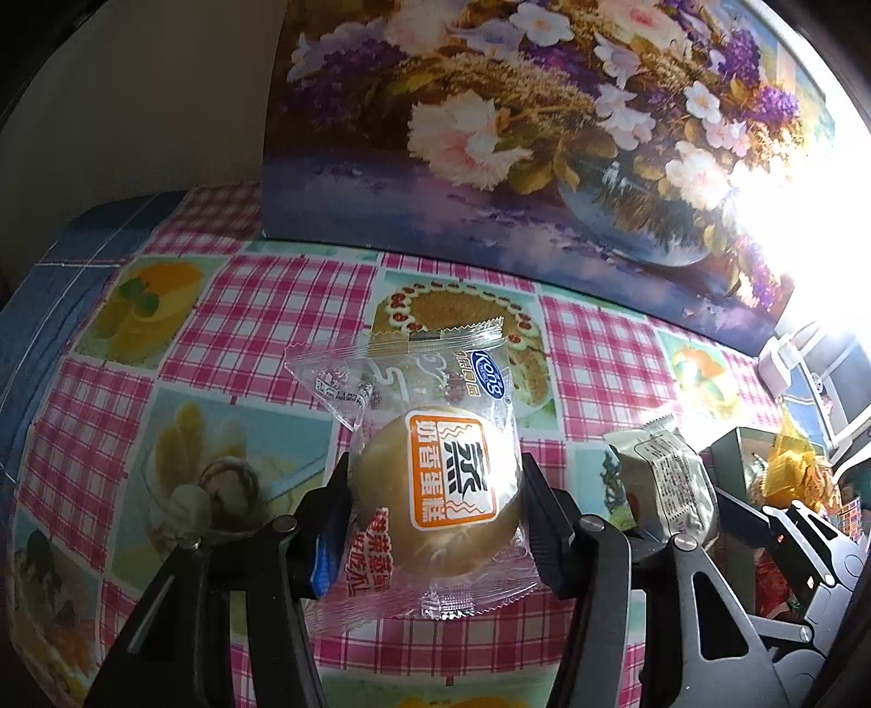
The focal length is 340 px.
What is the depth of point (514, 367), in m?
0.203
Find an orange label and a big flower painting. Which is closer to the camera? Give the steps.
Orange label: at (449, 461), depth ~ 8.5 cm
Big flower painting: at (606, 148), depth ~ 18.3 cm
Compare the depths: 8.5 < 18.3
Closer to the camera: orange label
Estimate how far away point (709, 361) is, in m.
0.258
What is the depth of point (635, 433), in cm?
15.0
